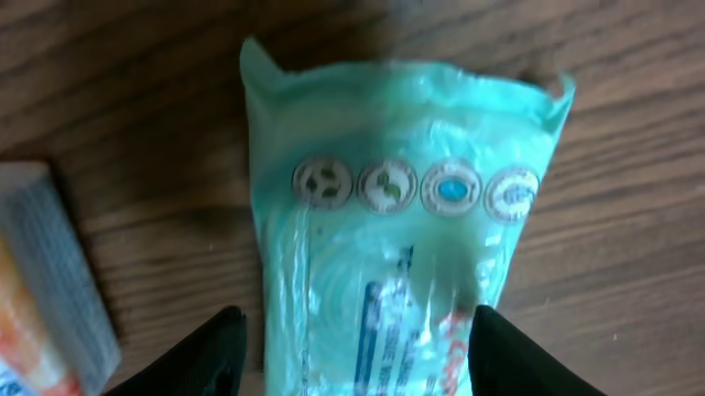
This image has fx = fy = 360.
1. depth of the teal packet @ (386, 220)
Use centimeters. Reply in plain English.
The camera is 8.7 cm from the teal packet @ (386, 220).
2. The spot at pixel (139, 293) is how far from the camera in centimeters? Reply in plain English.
It's 11.9 cm away.
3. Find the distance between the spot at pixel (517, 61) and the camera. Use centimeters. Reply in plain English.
It's roughly 9.4 cm from the lens.
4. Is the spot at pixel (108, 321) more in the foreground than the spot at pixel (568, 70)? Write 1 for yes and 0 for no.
0
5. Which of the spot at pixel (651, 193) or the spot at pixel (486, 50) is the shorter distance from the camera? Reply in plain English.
The spot at pixel (486, 50).
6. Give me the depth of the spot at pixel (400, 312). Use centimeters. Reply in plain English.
The depth is 9.8 cm.
